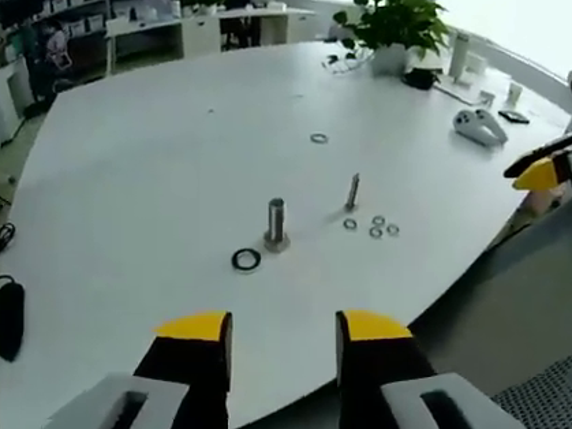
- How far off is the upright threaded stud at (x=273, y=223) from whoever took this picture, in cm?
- 33.5cm
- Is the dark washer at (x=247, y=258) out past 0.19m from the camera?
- Yes
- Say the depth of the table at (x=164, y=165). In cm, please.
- 48.2cm
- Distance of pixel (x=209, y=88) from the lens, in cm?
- 76.8cm
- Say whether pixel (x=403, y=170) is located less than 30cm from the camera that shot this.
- No
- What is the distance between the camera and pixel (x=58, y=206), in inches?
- 15.4in
